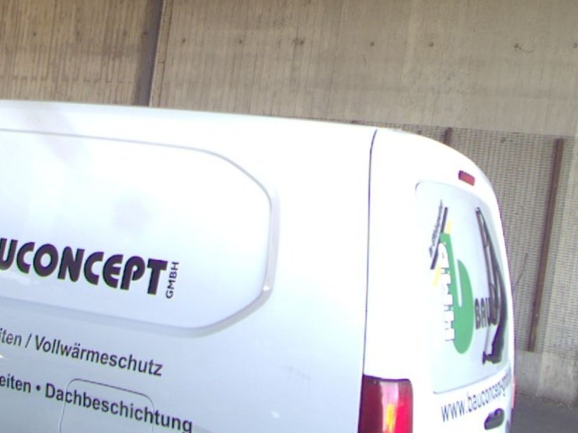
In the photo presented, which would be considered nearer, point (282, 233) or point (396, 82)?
point (282, 233)

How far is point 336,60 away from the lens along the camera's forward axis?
870 centimetres

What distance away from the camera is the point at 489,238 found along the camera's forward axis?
8.09 ft

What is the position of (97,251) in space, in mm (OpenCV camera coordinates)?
(-541, 93, 2113)

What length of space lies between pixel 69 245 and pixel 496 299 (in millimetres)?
1306

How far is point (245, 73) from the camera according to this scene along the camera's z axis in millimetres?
9168

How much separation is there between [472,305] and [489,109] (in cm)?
602

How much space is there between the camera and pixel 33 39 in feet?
35.2

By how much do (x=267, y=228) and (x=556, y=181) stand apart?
6220 mm

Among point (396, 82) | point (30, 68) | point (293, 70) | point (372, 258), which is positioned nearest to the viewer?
point (372, 258)

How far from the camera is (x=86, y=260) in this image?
210 cm

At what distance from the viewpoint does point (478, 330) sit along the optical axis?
7.45 feet

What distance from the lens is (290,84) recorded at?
891 cm

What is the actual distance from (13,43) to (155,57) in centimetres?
262

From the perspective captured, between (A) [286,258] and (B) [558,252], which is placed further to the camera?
(B) [558,252]

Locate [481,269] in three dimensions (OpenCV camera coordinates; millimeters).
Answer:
(554, 149, 2295)

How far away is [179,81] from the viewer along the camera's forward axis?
31.5 feet

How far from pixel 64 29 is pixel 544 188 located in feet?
21.9

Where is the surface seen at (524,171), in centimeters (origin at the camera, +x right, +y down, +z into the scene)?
(228, -42, 773)

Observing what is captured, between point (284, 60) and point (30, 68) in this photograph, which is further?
point (30, 68)

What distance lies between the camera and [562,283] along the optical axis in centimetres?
759

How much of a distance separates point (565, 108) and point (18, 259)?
6.49 m

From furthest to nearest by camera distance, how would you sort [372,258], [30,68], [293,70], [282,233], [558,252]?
[30,68] → [293,70] → [558,252] → [282,233] → [372,258]
